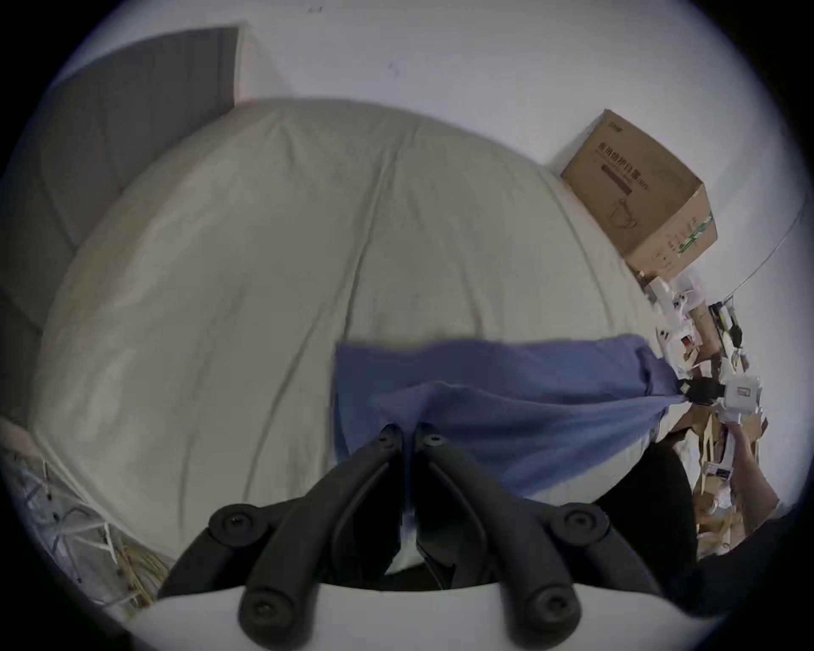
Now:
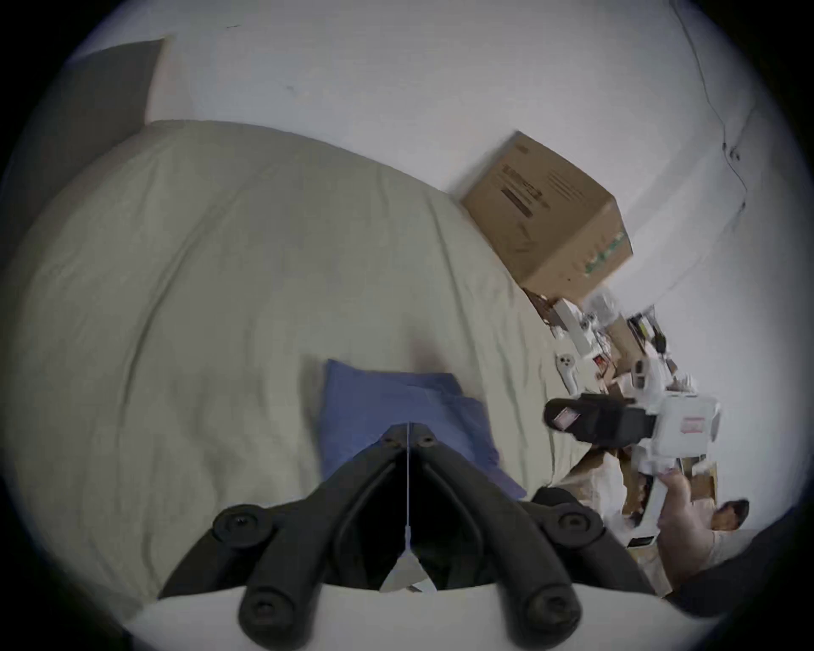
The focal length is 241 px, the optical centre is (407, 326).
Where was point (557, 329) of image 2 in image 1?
[656, 305]
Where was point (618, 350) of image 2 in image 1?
[701, 336]
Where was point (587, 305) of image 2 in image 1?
[676, 286]
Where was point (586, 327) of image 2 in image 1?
[679, 307]
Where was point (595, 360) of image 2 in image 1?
[683, 341]
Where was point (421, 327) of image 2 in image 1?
[573, 284]
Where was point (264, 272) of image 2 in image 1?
[452, 222]
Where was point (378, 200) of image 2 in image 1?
[504, 171]
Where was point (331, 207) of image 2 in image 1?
[474, 174]
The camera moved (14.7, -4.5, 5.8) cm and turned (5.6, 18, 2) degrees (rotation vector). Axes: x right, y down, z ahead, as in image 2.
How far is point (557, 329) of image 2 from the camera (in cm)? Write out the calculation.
Match in image 1: (656, 305)
Lens distortion: too large to triangulate
Depth by eye ≈ 75.5 cm
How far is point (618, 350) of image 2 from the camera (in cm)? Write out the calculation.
Match in image 1: (701, 336)
Lens distortion: too large to triangulate
Depth by eye ≈ 122.8 cm
